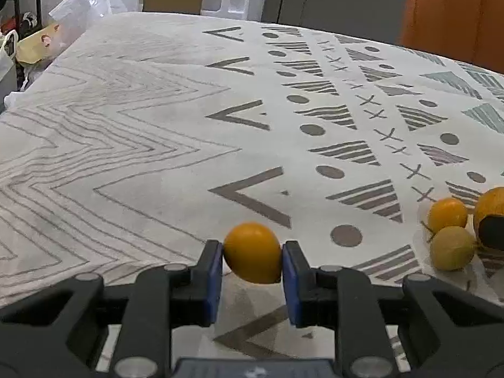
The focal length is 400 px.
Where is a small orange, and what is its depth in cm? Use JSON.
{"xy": [251, 246], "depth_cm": 14.8}
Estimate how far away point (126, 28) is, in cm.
40.6
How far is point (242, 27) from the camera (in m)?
0.451
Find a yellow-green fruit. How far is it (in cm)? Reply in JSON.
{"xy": [452, 246], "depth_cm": 19.8}
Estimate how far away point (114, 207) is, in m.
0.202
